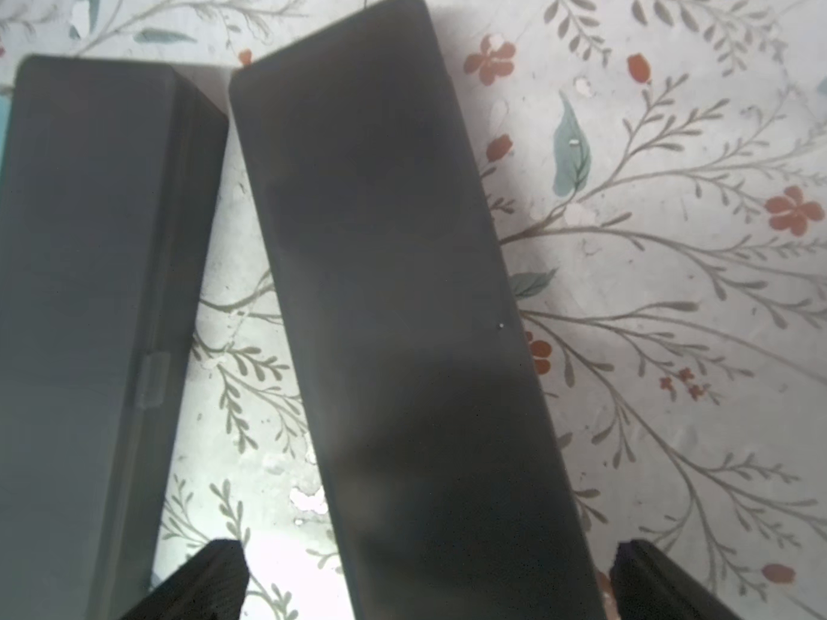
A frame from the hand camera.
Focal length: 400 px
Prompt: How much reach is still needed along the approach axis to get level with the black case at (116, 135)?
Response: ~88 mm

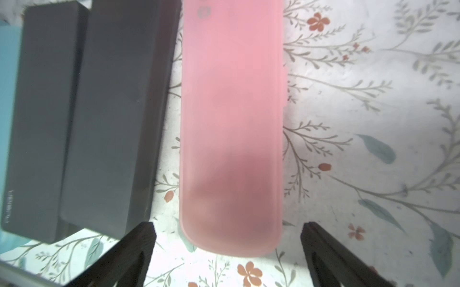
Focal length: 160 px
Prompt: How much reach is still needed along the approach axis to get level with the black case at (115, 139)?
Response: ~51 mm

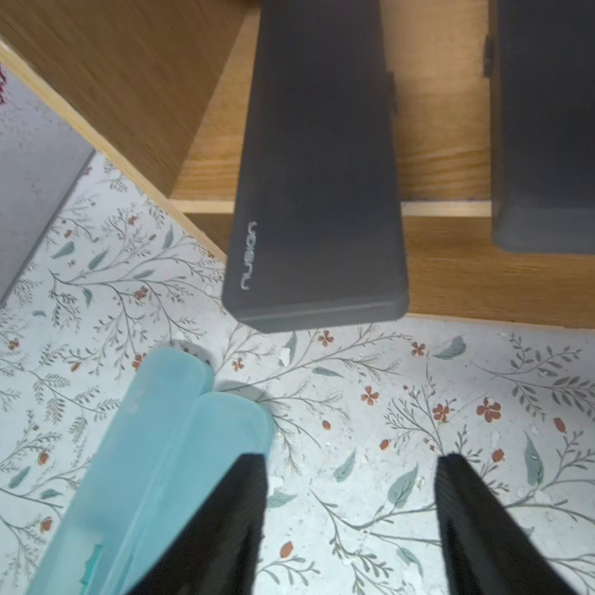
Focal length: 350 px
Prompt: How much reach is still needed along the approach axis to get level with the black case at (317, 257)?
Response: ~59 mm

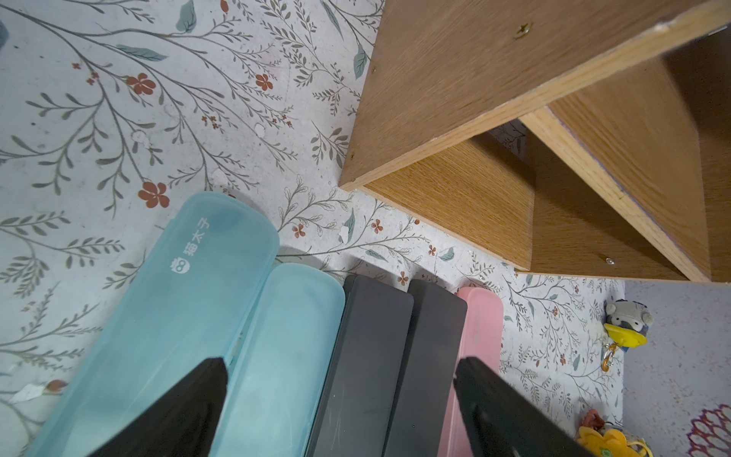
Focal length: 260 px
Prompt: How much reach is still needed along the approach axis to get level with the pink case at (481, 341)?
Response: ~163 mm

